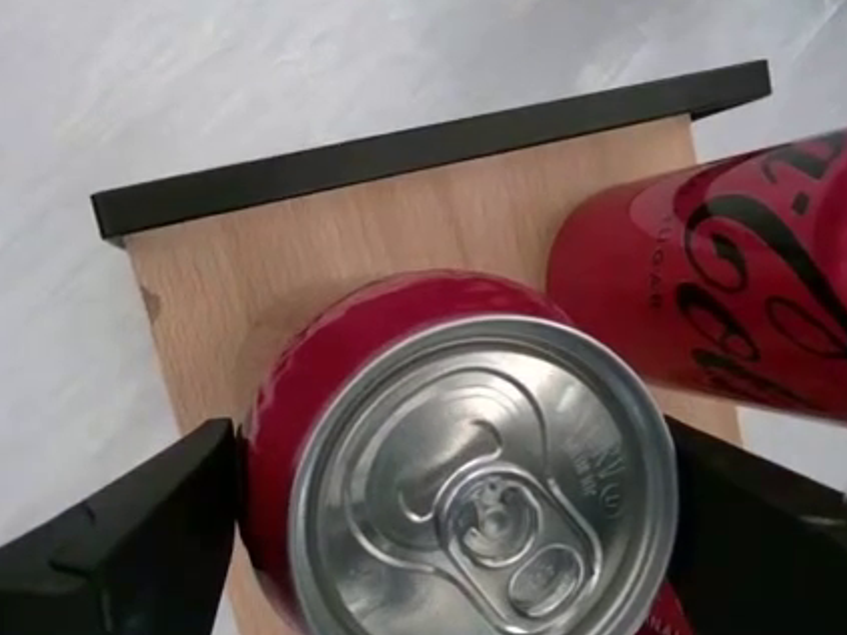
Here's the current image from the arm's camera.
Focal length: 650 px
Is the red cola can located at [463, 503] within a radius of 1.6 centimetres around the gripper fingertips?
No.

